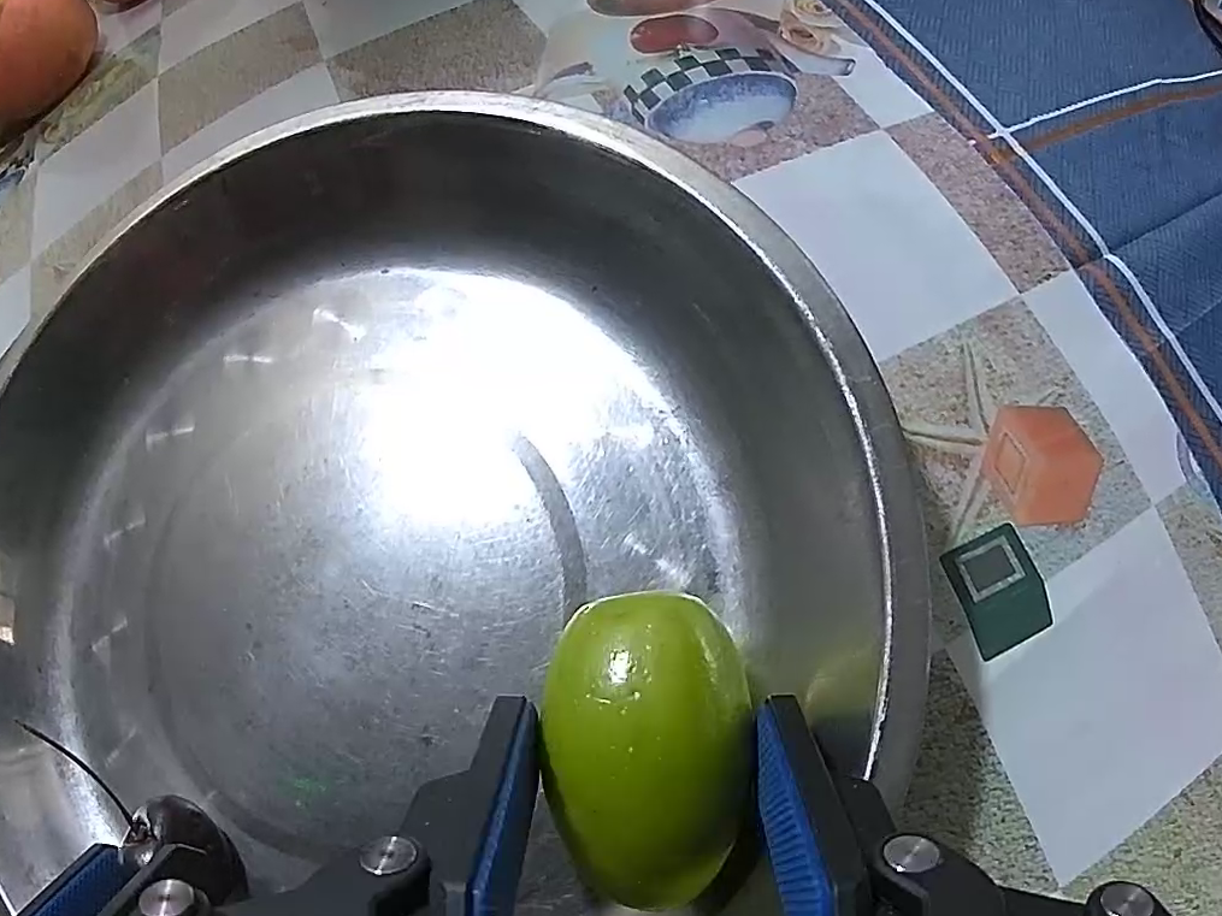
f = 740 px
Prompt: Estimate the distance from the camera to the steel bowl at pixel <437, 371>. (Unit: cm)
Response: 16.5 cm

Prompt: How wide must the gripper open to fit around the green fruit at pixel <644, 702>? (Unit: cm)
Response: 3.3 cm

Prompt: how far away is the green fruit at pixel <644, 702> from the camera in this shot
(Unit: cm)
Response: 10.9 cm

